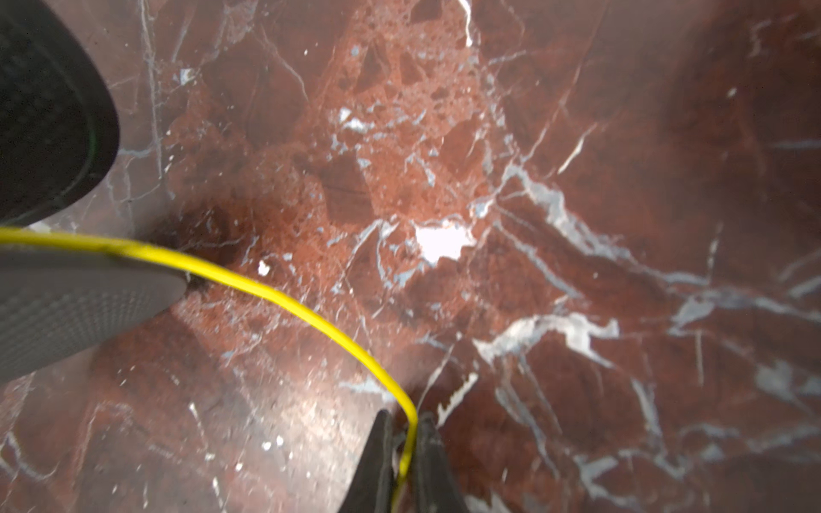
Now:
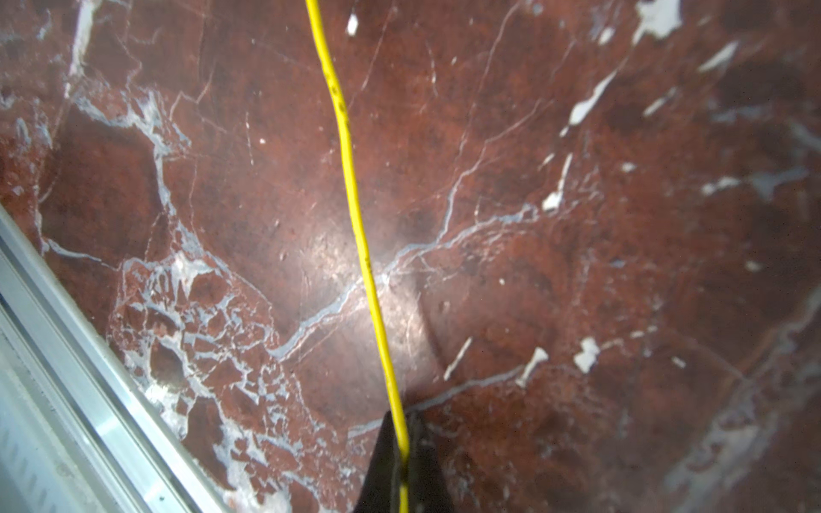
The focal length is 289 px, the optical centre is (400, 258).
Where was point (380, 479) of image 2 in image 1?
on the gripper
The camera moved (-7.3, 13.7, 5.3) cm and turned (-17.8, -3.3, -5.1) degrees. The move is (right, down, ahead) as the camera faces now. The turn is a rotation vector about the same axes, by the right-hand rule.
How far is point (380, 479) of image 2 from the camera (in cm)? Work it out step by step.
Same point in image 1: it moves with the camera, so can't triangulate
Depth ≈ 6.6 cm
